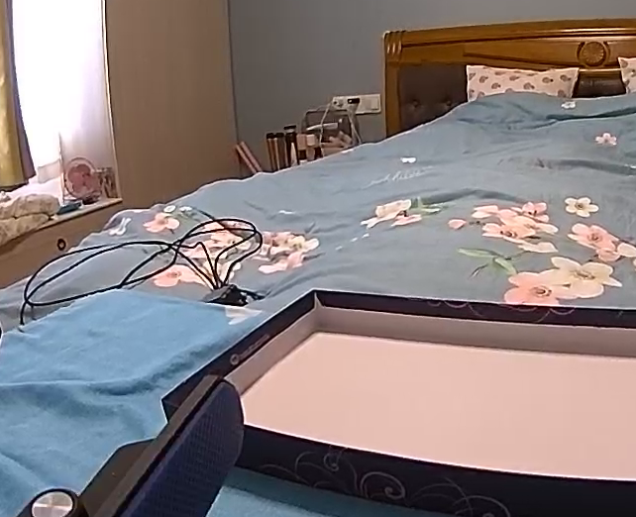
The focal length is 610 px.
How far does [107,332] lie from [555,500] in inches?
16.58

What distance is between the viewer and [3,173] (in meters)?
2.422

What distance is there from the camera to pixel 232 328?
19.60 inches

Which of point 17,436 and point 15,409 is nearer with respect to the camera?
point 17,436

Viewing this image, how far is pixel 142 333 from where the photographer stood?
524 mm

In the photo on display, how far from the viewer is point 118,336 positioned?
0.520m

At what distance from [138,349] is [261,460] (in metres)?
0.213

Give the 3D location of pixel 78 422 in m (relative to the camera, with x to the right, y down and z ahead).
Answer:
(-0.169, 0.111, 0.385)

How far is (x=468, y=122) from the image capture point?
6.637 feet

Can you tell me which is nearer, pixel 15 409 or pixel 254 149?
pixel 15 409

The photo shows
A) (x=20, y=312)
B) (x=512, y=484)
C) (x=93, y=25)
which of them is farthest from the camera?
(x=93, y=25)

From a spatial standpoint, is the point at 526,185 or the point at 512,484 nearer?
the point at 512,484

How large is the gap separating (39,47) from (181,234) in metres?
1.882

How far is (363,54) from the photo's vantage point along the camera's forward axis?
2.694 m

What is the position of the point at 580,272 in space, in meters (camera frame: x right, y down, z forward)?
(0.304, 0.020, 0.664)

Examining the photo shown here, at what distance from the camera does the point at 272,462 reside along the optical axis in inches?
12.20

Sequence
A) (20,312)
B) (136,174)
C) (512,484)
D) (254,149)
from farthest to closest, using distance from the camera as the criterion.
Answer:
(254,149) > (136,174) > (20,312) > (512,484)

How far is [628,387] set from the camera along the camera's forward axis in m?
0.334

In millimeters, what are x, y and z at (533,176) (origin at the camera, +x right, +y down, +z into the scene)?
(419, -160, 1130)

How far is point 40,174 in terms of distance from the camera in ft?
8.709

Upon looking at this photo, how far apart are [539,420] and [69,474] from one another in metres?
0.279

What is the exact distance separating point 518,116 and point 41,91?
211.2 centimetres

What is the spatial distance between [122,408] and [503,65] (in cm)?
221.4
